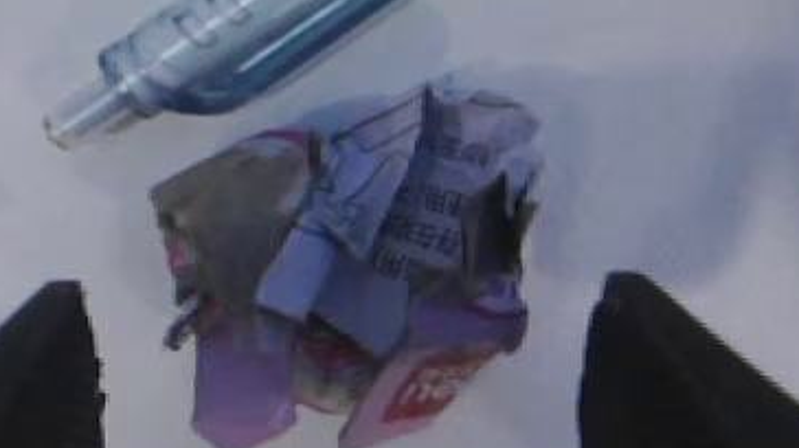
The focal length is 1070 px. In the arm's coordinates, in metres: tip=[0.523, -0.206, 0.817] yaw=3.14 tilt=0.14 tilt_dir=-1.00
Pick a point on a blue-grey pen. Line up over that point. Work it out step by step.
Blue-grey pen: at (257, 23)
Spot straight below the gripper: (332, 305)
Offset right in the image: about -0.010 m
Offset up in the image: about 0.027 m
Image right, in the arm's axes = (cos(yaw), sin(yaw)) = (cos(3.14), sin(3.14)) = (-1.000, 0.002)
Image up, in the arm's axes = (-sin(yaw), cos(yaw)) = (-0.002, -1.000)
Move = offset right * image right + offset up * image up = -0.010 * (-1.000, 0.002) + 0.027 * (-0.002, -1.000) = (0.010, -0.027) m
Target = tip + move = (0.523, -0.206) + (0.010, -0.027) = (0.533, -0.233) m
Distance to move = sqrt(0.010^2 + (-0.027)^2) = 0.029 m
Lined up already (within 0.02 m)? 0.029 >= 0.02, so no
